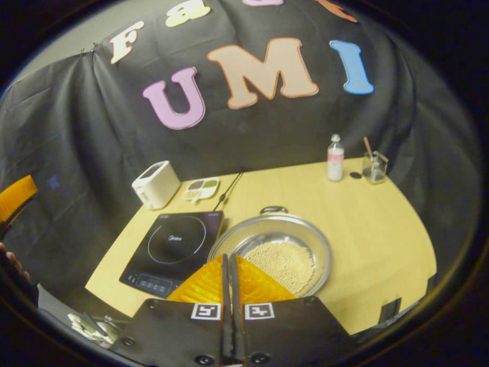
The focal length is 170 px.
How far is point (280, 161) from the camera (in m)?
0.74
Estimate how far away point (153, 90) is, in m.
0.57
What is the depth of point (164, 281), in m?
0.32
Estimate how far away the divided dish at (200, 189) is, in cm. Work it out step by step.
Actual size: about 15.9 cm
Edges: (184, 193), (218, 185)
Apparent size = sqrt((218 - 184)^2 + (193 - 185)^2) = 35 px
Depth = focal length * actual size / apparent size = 170 * 15.9 / 35 = 77.2 cm
